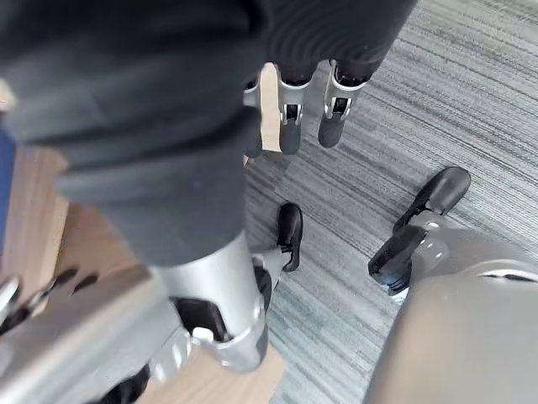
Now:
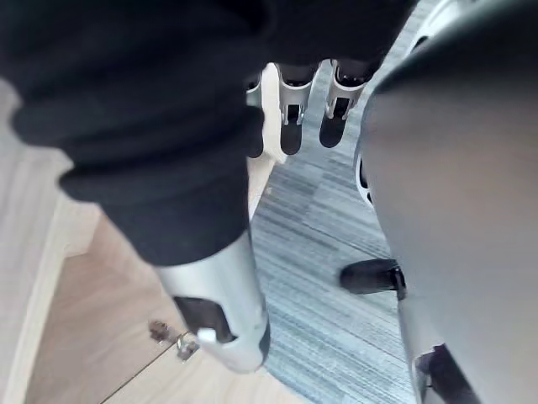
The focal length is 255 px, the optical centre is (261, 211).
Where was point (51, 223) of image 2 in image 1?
[56, 224]
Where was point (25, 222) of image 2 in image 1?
[47, 221]
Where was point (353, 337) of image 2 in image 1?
[294, 308]
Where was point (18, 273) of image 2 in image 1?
[46, 243]
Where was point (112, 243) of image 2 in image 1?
hidden
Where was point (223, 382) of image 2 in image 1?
hidden
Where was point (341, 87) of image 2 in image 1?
on the gripper
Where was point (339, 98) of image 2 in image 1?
on the gripper
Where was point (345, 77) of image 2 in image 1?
on the gripper
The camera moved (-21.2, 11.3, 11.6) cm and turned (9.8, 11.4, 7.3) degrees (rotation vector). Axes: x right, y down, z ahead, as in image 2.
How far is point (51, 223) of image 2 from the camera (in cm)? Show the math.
Match in image 1: (56, 224)
Lens distortion: small
Without the rotation = (56, 224) rotated by (-9.8, -11.4, -7.3) degrees = (-48, 314)
Parallax in x = -48 - 51 = -99 px
Pixels from centre = -48 - 261 = -309 px
Depth = (focal length × move right - pixels from centre × move ahead) / parallax = (255 × (-21.2) - (-309) × 11.6) / (-99) = (-5406 - (-3584.4)) / (-99) = -1821.6 / (-99) = 18.4 cm
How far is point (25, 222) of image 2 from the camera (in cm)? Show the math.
Match in image 1: (47, 221)
Lens distortion: small
Without the rotation = (47, 221) rotated by (-9.8, -11.4, -7.3) degrees = (-62, 312)
Parallax in y = 312 - 222 = 90 px
Pixels from centre = 312 - 211 = 101 px
Depth = (focal length × move down - pixels from centre × move ahead) / parallax = (255 × 11.3 - 101 × 11.6) / 90 = (2881.5 - 1171.6) / 90 = 1709.9 / 90 = 19.0 cm
